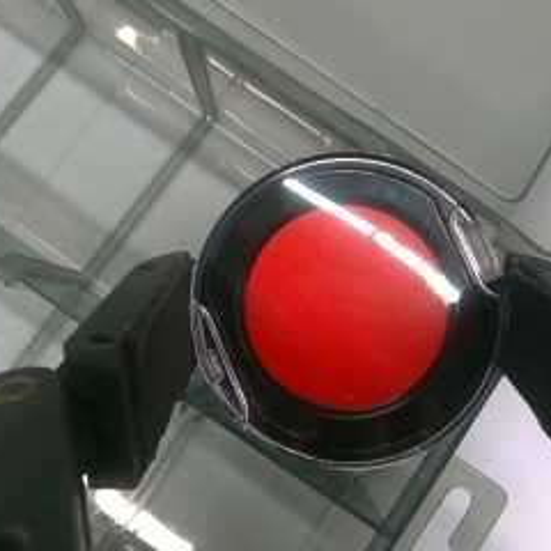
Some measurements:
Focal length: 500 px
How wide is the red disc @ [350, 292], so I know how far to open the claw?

35 mm

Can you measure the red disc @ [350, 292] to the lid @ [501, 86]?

107 mm

